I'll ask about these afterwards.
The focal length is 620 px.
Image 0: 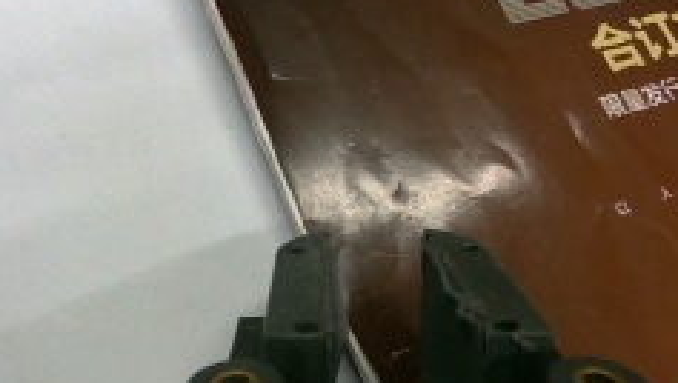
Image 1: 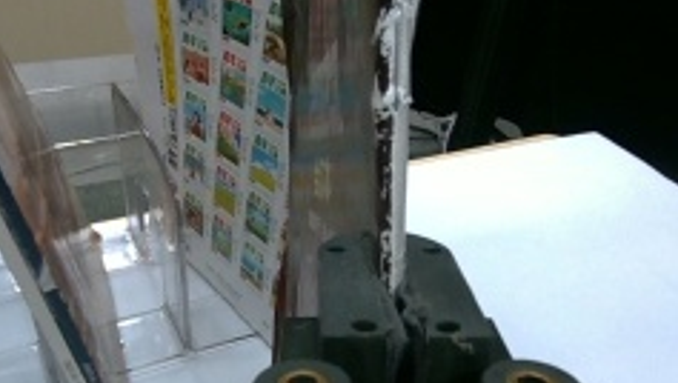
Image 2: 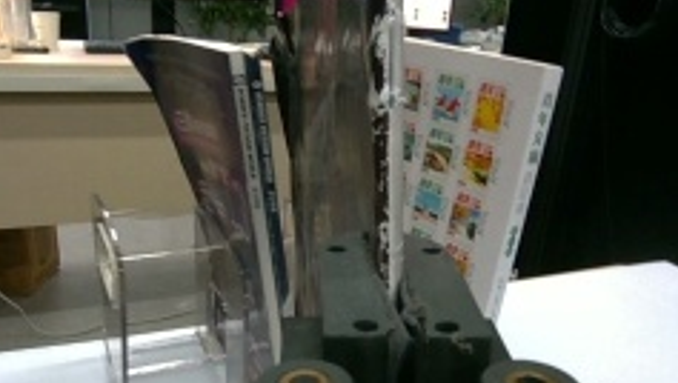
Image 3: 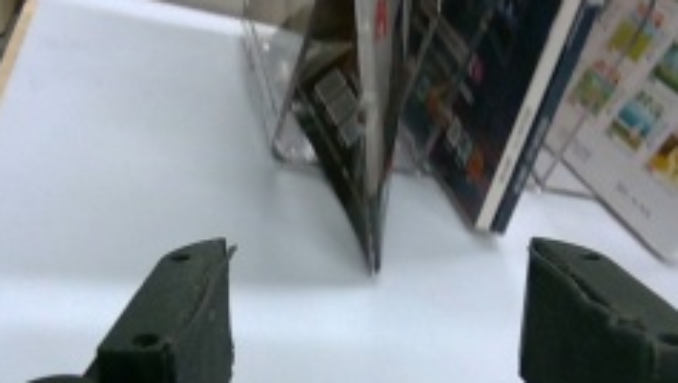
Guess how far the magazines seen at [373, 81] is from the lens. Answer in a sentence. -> The camera's distance to the magazines seen at [373, 81] comes out to 218 millimeters.
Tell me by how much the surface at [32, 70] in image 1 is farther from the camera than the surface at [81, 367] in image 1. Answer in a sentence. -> Along the optical axis, the surface at [32, 70] in image 1 is offset behind the surface at [81, 367] in image 1 by 1817 millimeters.
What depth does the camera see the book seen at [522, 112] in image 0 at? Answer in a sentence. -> From where the picture was taken, the book seen at [522, 112] in image 0 is about 131 millimeters away.
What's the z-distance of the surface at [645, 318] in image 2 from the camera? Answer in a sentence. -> The depth of the surface at [645, 318] in image 2 is 640 millimeters.
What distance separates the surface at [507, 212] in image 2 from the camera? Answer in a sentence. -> Looking through the camera, the surface at [507, 212] in image 2 is about 388 millimeters away.
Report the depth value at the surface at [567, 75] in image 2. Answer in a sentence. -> From the lens, the surface at [567, 75] in image 2 is about 1614 millimeters away.
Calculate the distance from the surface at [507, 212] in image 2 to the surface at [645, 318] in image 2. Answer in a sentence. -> Going straight from the surface at [507, 212] in image 2 to the surface at [645, 318] in image 2 covers 350 millimeters.
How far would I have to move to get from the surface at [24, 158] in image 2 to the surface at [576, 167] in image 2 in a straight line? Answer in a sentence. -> Measured point to point, the surface at [24, 158] in image 2 and the surface at [576, 167] in image 2 are 1413 millimeters apart.
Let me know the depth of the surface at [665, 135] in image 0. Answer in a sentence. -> The distance from the camera to the surface at [665, 135] in image 0 is 142 millimeters.
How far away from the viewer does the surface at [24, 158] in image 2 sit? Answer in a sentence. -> The distance from the camera to the surface at [24, 158] in image 2 is 1499 millimeters.
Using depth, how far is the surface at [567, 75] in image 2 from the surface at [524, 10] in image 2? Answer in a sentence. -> The real-world distance between the surface at [567, 75] in image 2 and the surface at [524, 10] in image 2 is approximately 200 millimeters.
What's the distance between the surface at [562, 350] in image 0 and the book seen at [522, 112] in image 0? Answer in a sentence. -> The Euclidean distance from the surface at [562, 350] in image 0 to the book seen at [522, 112] in image 0 measures 50 millimeters.
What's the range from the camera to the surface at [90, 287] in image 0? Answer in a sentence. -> The camera is separated from the surface at [90, 287] in image 0 by 106 millimeters.
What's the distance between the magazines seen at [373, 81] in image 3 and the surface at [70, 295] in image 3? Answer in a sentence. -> The distance from the magazines seen at [373, 81] in image 3 to the surface at [70, 295] in image 3 is 127 millimeters.
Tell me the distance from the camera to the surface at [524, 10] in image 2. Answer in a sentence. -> The distance from the camera to the surface at [524, 10] in image 2 is 1579 millimeters.
